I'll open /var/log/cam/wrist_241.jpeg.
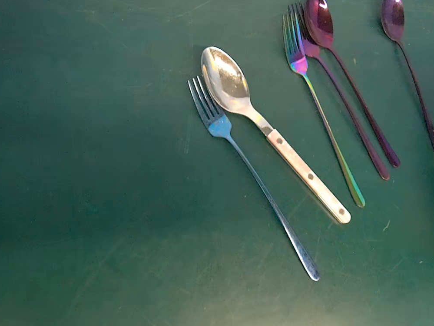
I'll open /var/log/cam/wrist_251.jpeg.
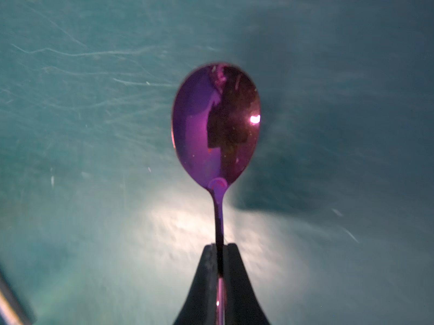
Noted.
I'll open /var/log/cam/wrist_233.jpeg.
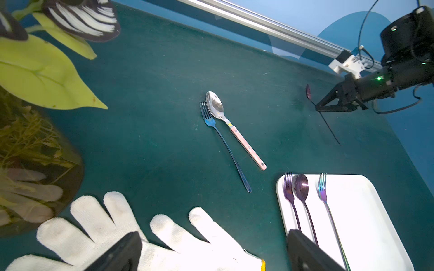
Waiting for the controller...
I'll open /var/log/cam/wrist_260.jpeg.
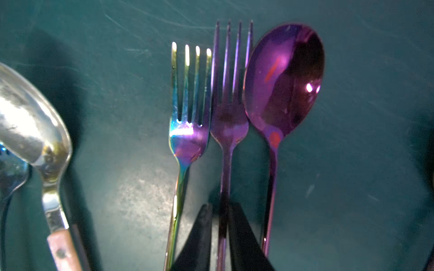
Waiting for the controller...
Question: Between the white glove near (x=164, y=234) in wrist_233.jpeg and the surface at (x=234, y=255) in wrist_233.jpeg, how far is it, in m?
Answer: 0.114

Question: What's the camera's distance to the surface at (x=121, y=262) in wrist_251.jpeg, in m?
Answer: 0.153

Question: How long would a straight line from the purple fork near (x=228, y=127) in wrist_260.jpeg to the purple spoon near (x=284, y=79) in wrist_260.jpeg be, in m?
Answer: 0.038

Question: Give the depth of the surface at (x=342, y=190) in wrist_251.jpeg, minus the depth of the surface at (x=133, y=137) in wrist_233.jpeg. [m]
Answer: -0.181

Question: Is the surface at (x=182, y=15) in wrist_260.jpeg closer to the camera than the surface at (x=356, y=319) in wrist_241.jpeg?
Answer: yes

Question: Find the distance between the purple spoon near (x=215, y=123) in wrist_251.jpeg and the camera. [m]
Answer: 0.082

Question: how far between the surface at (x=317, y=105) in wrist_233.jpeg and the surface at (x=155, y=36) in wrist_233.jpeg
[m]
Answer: 0.486

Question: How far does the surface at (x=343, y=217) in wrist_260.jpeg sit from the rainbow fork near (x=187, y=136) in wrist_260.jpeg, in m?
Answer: 0.111

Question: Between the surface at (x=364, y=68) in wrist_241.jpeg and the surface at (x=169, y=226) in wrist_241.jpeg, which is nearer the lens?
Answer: surface at (x=169, y=226) in wrist_241.jpeg

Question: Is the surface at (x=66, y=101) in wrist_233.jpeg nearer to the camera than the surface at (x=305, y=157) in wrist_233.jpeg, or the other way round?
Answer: surface at (x=66, y=101) in wrist_233.jpeg

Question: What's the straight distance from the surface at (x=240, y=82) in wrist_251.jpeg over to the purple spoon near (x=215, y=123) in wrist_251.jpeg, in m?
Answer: 0.020

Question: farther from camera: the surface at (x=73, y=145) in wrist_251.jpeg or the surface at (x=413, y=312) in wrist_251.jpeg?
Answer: surface at (x=73, y=145) in wrist_251.jpeg

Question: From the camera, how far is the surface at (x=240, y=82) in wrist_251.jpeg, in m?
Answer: 0.080

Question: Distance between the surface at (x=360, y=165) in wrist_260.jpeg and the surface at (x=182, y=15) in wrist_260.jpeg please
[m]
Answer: 0.139

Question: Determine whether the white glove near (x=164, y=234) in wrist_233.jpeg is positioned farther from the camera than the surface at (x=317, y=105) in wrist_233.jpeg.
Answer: no

